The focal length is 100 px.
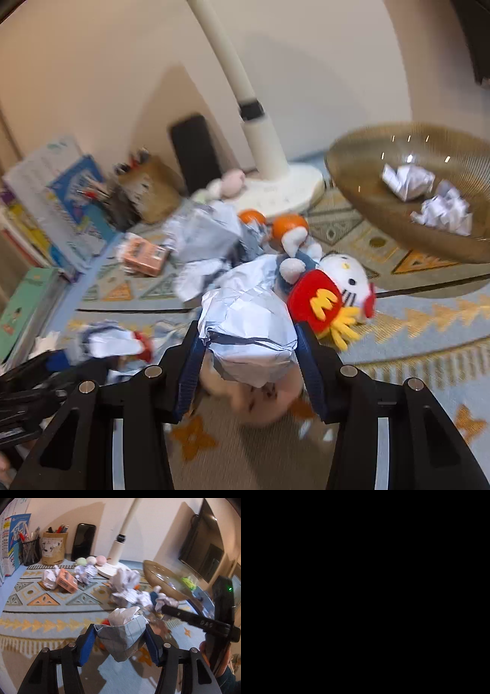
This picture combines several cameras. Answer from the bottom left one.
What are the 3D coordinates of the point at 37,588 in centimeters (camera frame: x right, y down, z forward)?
(-21.4, -2.2, 18.4)

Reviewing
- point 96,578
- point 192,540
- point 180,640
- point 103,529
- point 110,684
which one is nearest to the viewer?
point 110,684

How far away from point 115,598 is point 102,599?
0.048m

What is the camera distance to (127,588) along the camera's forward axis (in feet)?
0.679

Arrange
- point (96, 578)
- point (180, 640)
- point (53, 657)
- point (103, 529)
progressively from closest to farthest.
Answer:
point (53, 657), point (180, 640), point (96, 578), point (103, 529)

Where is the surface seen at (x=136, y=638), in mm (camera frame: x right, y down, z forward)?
(18, 47, 102)

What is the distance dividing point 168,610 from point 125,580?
0.106m

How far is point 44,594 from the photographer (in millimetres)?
183

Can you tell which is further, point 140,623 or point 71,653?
point 140,623

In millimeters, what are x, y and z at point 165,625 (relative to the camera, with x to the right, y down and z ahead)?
(129, 83, 250)

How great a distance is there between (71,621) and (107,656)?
0.304ft

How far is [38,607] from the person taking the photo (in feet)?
0.500

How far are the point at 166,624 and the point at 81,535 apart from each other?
1.408ft

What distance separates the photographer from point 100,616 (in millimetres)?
203

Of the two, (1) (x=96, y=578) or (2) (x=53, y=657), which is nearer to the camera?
(2) (x=53, y=657)

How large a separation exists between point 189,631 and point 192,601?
25.7 centimetres

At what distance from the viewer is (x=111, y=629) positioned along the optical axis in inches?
3.96

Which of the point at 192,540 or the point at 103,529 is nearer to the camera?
the point at 103,529

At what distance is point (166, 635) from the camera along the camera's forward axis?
22.1 cm

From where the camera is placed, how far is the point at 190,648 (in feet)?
0.682

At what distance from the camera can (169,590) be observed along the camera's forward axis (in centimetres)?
29.7

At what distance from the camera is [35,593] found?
0.569 ft

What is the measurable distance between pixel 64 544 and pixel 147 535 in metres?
0.386
